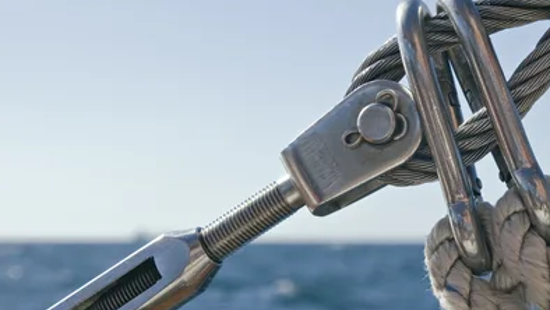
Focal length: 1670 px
The threaded rod at (250, 219) less wide than 1 inch? Yes or no?
yes

Before I go further, how long is the polished stainless steel part at (441, 136) (inches)? Digits only.
3.8

